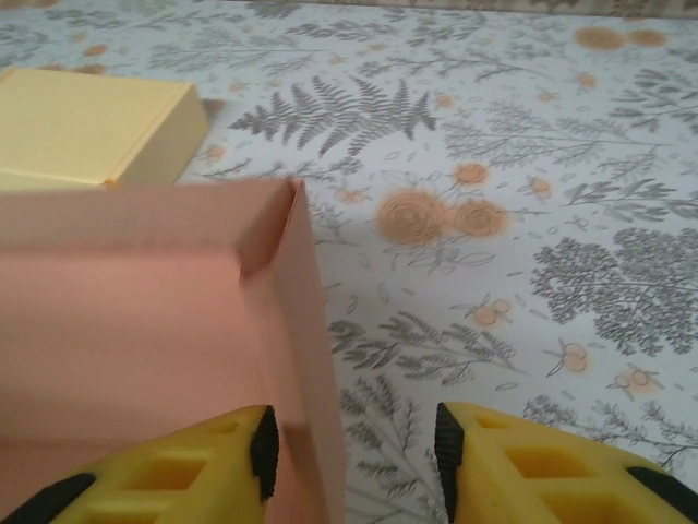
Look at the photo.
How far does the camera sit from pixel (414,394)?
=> 20.6 centimetres
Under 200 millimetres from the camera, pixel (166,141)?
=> no
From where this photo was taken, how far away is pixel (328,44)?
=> 38.9 centimetres
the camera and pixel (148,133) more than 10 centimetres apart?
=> yes
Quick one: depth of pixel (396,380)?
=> 21.1 centimetres
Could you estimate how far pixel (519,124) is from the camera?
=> 31.3 centimetres
